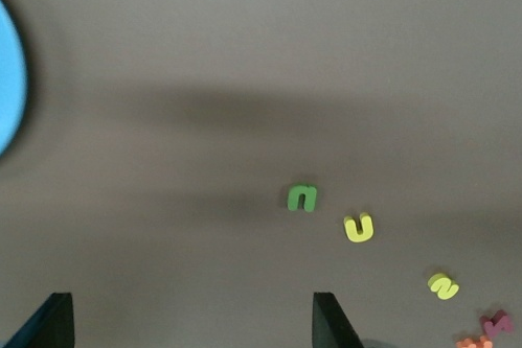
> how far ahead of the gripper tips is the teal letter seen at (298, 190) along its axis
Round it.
0.19 m
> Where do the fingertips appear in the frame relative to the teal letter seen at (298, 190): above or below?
below
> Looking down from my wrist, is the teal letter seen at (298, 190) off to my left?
nope
